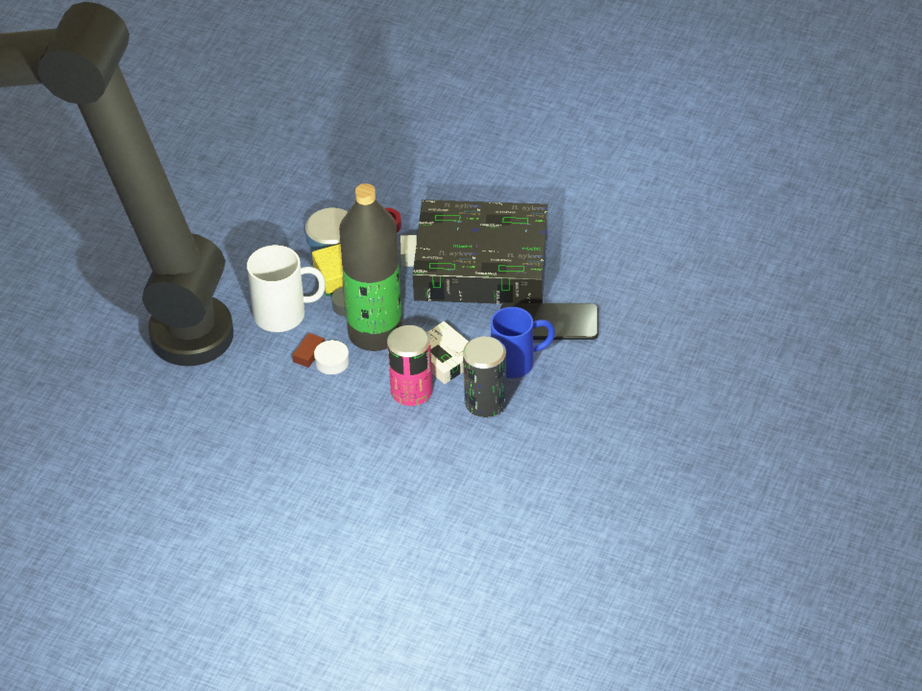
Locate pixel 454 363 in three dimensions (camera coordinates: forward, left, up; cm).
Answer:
(422.3, 1.0, -2.8)

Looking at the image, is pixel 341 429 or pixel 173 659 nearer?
pixel 173 659

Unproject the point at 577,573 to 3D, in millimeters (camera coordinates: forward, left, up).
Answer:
(3967, -172, -336)

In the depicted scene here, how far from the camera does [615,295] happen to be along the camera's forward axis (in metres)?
4.353

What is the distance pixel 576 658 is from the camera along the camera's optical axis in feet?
12.667

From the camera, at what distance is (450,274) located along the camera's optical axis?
431.0 cm

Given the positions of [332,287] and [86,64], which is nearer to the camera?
[86,64]

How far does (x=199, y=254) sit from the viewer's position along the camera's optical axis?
418.8cm

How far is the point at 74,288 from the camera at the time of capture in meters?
4.395

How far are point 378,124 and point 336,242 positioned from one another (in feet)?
1.073

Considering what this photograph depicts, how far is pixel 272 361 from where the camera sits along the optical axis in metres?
4.273

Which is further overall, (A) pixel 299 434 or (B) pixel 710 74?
(B) pixel 710 74

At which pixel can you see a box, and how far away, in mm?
[480, 251], 4343 mm

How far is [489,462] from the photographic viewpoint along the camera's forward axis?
4.118 metres

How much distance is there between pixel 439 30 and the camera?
4813 millimetres

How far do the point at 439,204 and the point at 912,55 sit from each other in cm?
93.0

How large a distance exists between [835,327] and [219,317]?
98.1cm

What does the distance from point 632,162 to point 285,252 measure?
65.2cm
